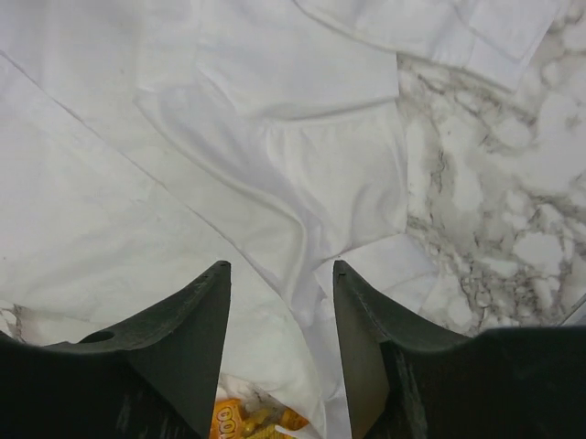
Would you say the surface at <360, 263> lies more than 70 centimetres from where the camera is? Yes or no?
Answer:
no
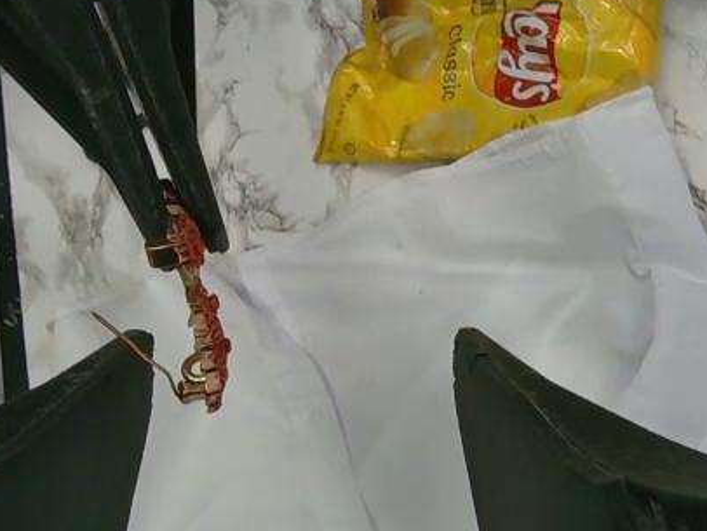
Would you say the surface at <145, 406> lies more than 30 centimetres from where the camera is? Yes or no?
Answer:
no
